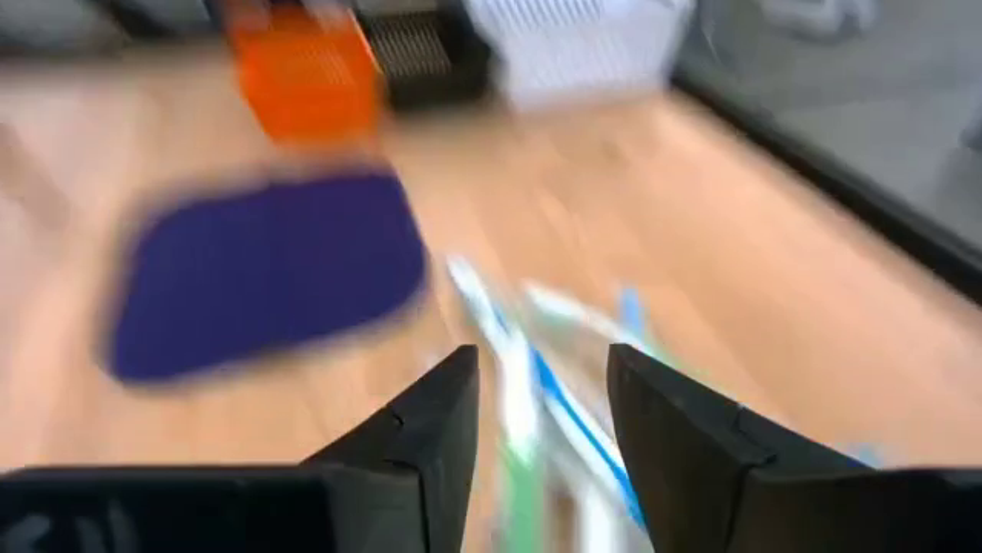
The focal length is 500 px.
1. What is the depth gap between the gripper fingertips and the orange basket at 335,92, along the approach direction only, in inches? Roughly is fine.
13 in.
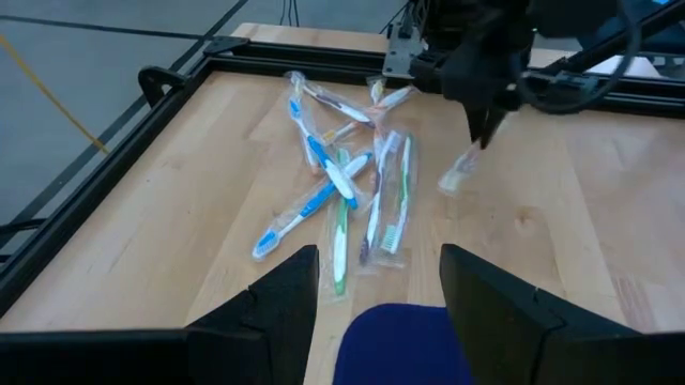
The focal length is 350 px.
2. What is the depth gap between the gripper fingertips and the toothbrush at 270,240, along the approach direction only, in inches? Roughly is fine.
8 in.
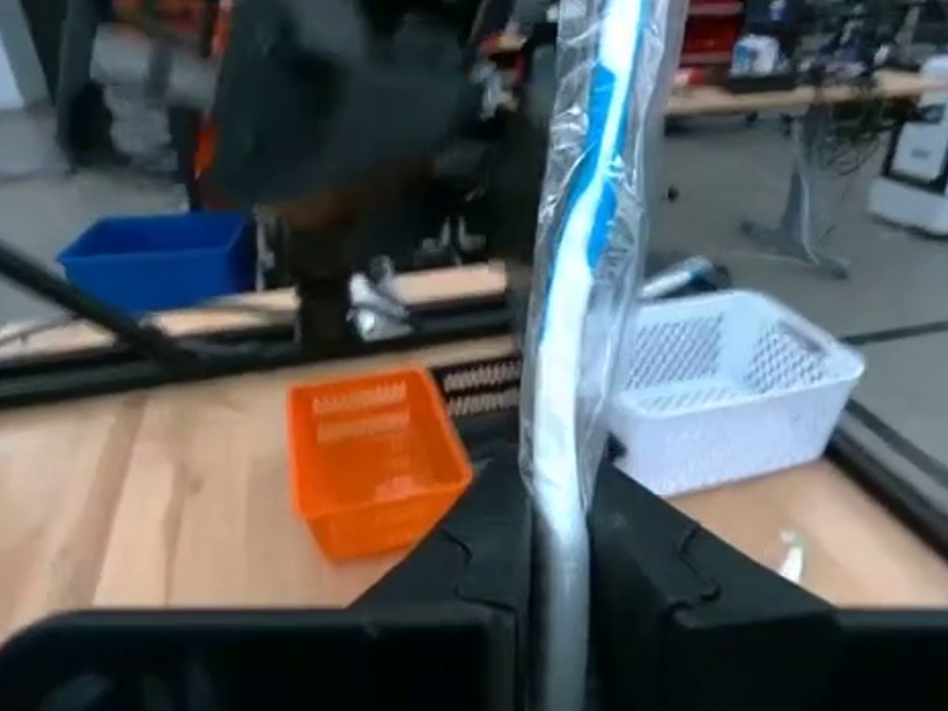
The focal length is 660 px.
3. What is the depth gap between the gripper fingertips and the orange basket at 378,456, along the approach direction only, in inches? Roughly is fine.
15 in.
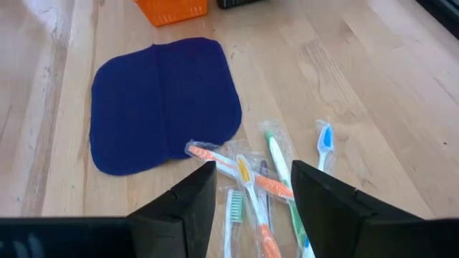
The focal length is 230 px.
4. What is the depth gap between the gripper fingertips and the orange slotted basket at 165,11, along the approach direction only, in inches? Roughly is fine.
11 in.
